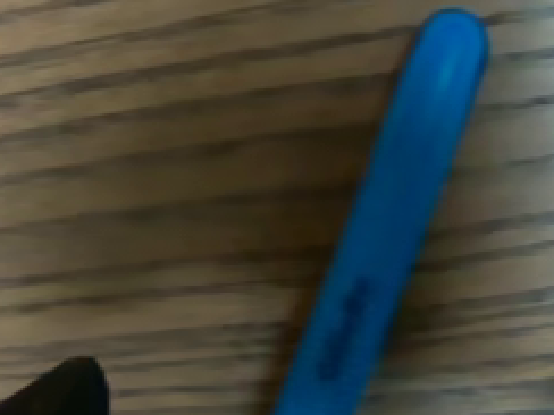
1. How far from the camera would you say the blue pen @ (387, 246) is? Use inches.
3.9
2. Where along the depth axis is the spot at pixel (180, 5), counting from the camera? Use inches.
4.6
3. What distance is the spot at pixel (427, 314) from the camera at? Use inches.
4.4
4. What's the 3D distance the blue pen @ (387, 246) to the spot at pixel (259, 409)? Use inches.
1.6
5. is the spot at pixel (259, 191) further away than 3 inches from cam
Yes.
6. How far from the camera would you say the spot at pixel (144, 94) is? Use inches.
4.7
7. Give me the depth of the spot at pixel (259, 409). Use inches.
4.9
8. Next, the distance between the spot at pixel (259, 191) and the spot at pixel (427, 314). Use inches.
1.3
